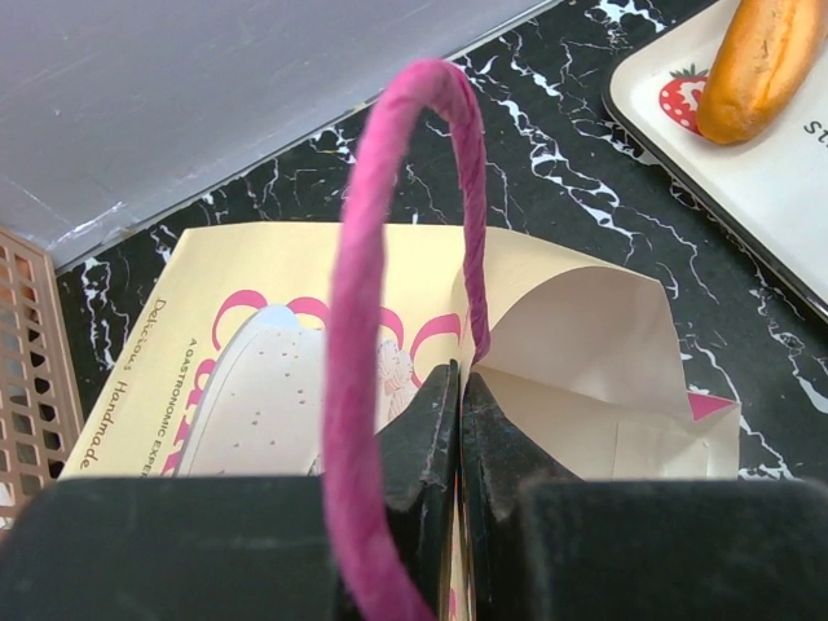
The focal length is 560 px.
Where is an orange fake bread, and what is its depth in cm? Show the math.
Location: (779, 29)
Endpoints: (725, 37), (801, 83)
Span in the image = sqrt((801 - 725)**2 + (83 - 37)**2) = 89 px
Real span ~ 5.6 cm
Depth = focal length * real span / span in the image = 560 * 5.6 / 89 = 35.2 cm
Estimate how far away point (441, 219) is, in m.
0.400
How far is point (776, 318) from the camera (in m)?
0.334
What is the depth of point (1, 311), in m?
0.367
